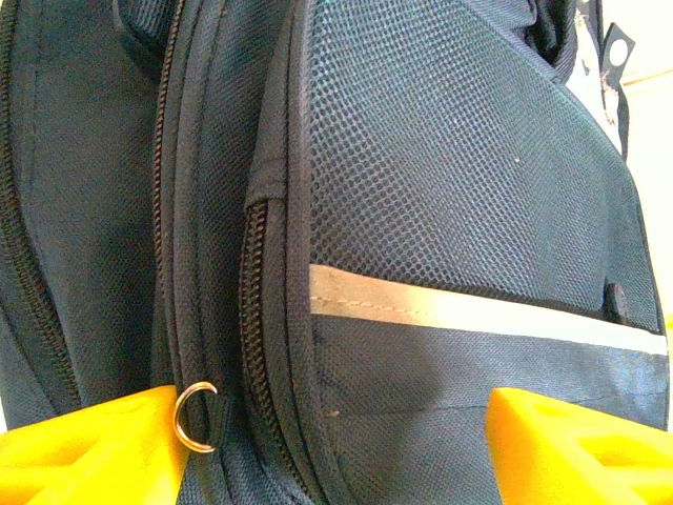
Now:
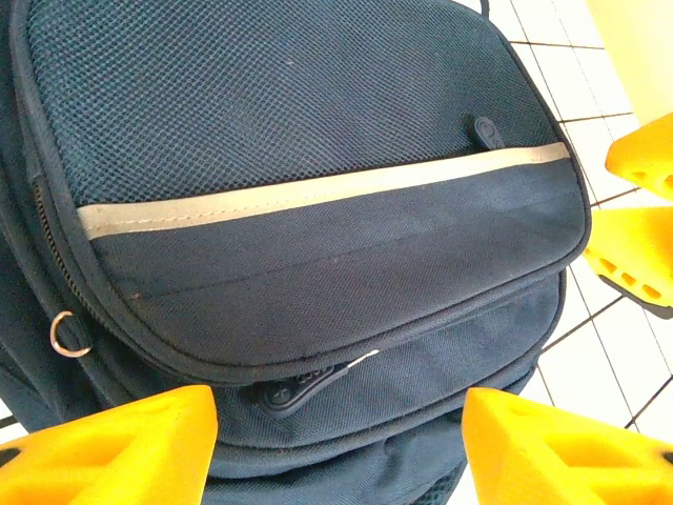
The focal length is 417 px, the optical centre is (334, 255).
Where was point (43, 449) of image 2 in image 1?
on the gripper
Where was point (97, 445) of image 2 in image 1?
on the gripper
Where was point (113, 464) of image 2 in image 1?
on the gripper
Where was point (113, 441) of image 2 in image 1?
on the gripper
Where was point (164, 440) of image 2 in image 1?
on the gripper
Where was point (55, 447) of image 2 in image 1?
on the gripper
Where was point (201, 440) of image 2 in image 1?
on the gripper
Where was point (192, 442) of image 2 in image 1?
on the gripper
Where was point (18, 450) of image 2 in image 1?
on the gripper
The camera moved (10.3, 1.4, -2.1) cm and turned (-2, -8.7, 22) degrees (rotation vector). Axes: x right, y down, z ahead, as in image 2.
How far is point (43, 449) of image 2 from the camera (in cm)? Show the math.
Match in image 1: it moves with the camera, so can't triangulate
Depth ~ 6.4 cm
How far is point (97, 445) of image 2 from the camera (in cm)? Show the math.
Match in image 1: it moves with the camera, so can't triangulate
Depth ~ 7.2 cm
